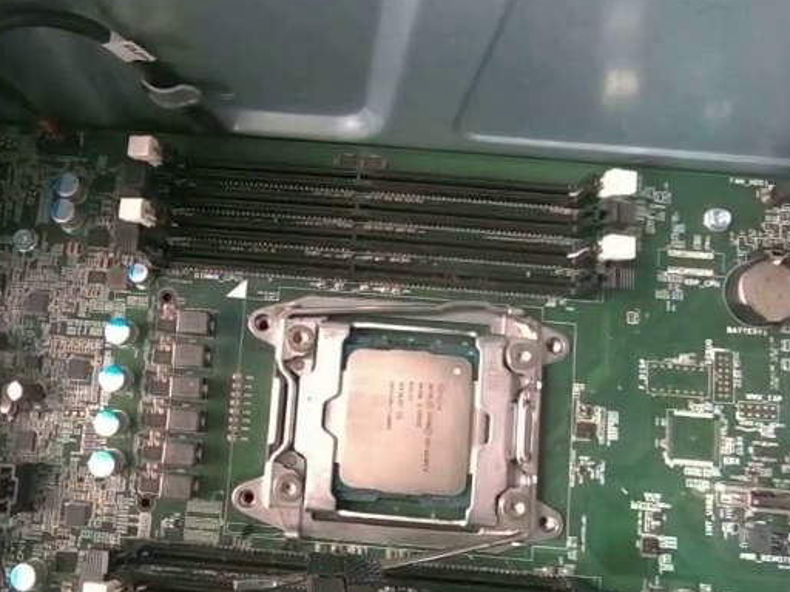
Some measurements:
* **the cpu at 408,417_width:** 4.5 centimeters
* **distance between the cpu at 408,417 and the green motherboard at 678,433:** 8.9 centimeters
* **viewer distance to the green motherboard at 678,433:** 19.5 centimeters
* **measured depth of the cpu at 408,417:** 18.9 centimeters
